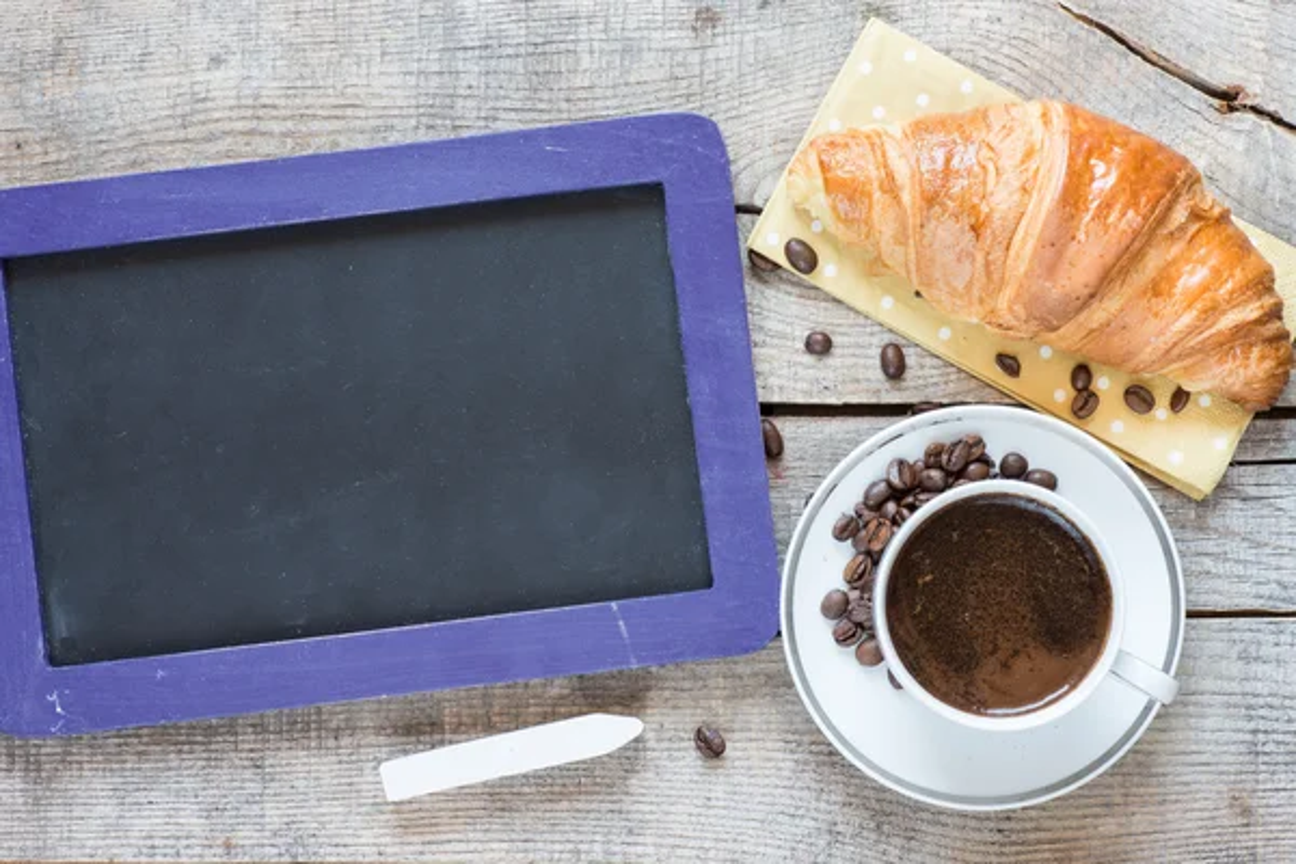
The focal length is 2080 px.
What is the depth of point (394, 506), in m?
0.641
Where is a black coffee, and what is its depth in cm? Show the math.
Position in the image: (999, 605)
Opposite edges: (886, 590), (1109, 621)
Size in pixels = sqrt((1109 - 886)^2 + (621 - 590)^2) = 225 px
Physical size ≈ 6.6 cm
Distance = focal length * physical size / size in pixels = 2080 * 6.6 / 225 = 61.0 cm
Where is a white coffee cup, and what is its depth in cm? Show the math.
Position in the image: (1096, 670)
Opposite edges: (888, 545), (1173, 698)
Size in pixels = sqrt((1173 - 888)^2 + (698 - 545)^2) = 323 px
Physical size ≈ 9.3 cm
Distance = focal length * physical size / size in pixels = 2080 * 9.3 / 323 = 59.9 cm
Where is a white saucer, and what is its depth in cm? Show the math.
Position in the image: (916, 726)
Opposite edges: (860, 770), (1119, 463)
Size in pixels = sqrt((1119 - 860)^2 + (770 - 463)^2) = 402 px
Physical size ≈ 12.3 cm
Distance = focal length * physical size / size in pixels = 2080 * 12.3 / 402 = 63.6 cm
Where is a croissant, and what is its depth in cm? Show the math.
Position in the image: (1057, 240)
Opposite edges: (811, 141), (1290, 335)
Size in pixels = sqrt((1290 - 811)^2 + (335 - 141)^2) = 517 px
Physical size ≈ 15.4 cm
Distance = focal length * physical size / size in pixels = 2080 * 15.4 / 517 = 62.0 cm
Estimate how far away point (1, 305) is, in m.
0.634
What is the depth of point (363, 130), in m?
0.661
